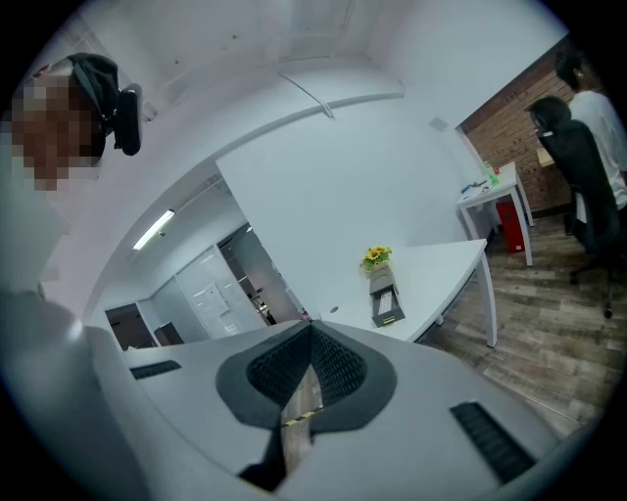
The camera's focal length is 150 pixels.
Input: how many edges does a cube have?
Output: twelve edges
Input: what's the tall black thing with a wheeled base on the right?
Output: it's an office chair.
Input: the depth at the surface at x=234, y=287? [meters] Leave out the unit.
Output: 2.91
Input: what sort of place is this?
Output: it looks like an office room with white walls and a wood-look floor.
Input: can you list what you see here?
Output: white tables, yellow flowers, a dark box, a black chair, people, a ceiling light, a gripper
